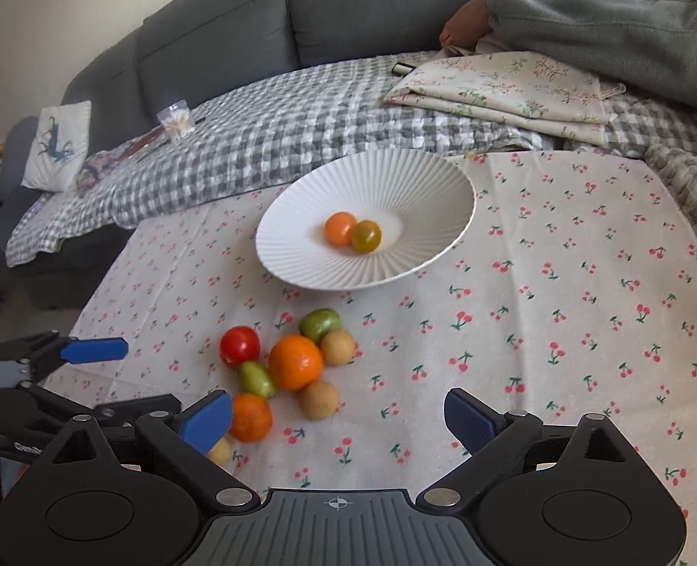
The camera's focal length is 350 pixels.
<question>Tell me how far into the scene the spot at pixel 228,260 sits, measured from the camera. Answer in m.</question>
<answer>0.410</answer>
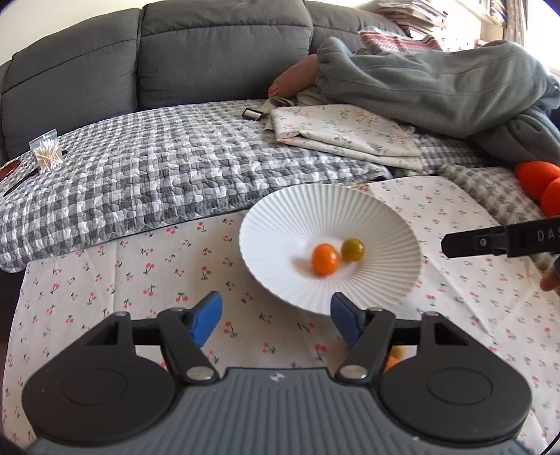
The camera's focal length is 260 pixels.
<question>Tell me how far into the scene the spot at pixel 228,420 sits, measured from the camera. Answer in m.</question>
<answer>0.044</answer>
